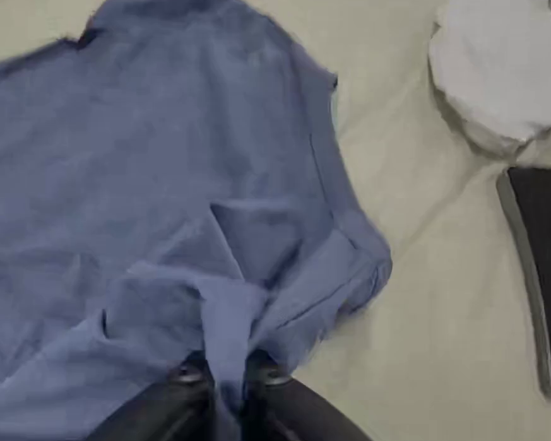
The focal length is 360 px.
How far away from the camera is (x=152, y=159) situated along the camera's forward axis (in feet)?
0.832

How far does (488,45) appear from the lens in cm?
31.3

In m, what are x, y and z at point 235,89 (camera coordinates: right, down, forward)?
(-0.032, -0.109, 0.284)

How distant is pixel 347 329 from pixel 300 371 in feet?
0.113

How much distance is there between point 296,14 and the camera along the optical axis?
38.1cm

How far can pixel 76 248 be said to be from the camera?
0.214 meters

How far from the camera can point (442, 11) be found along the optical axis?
37.4 centimetres

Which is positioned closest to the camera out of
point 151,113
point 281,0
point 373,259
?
point 373,259

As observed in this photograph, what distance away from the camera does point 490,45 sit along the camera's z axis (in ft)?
1.025

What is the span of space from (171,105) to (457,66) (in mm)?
264

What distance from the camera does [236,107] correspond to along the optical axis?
10.62 inches

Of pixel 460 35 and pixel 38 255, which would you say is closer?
pixel 38 255

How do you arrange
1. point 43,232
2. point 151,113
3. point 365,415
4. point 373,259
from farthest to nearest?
point 151,113, point 43,232, point 373,259, point 365,415

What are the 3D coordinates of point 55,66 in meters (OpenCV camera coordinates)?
(-0.257, -0.183, 0.344)

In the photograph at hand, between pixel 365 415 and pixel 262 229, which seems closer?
pixel 365 415

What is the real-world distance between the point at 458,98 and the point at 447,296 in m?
0.165

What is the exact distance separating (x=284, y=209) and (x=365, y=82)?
165mm

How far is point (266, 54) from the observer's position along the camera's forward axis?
312 millimetres

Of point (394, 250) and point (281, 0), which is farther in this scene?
point (281, 0)

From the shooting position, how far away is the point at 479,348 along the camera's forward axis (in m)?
0.180

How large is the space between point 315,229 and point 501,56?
285mm

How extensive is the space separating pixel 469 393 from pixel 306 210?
0.144m

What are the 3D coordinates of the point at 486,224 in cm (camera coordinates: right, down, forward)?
(14.5, 0.5, 22.1)
